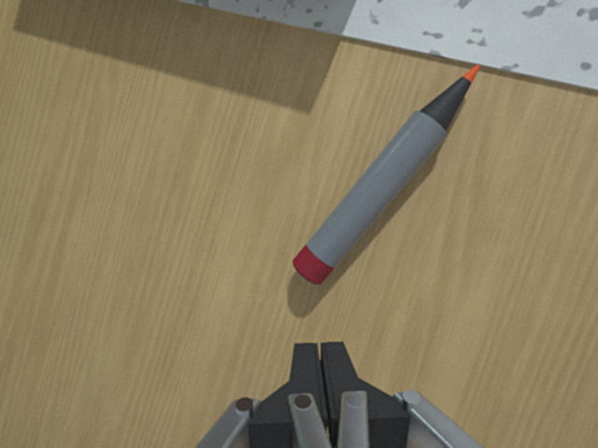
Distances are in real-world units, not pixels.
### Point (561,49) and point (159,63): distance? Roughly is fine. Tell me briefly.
Roughly 184 mm in a straight line.

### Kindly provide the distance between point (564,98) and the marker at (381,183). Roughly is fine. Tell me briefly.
Around 76 mm, point to point.

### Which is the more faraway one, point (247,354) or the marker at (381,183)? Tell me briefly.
The more distant is point (247,354).

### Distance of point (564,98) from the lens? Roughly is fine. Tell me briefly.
Somewhere near 138 mm.

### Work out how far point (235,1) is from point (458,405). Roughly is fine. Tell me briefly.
210 mm

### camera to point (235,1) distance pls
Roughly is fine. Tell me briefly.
Looks like 180 mm.

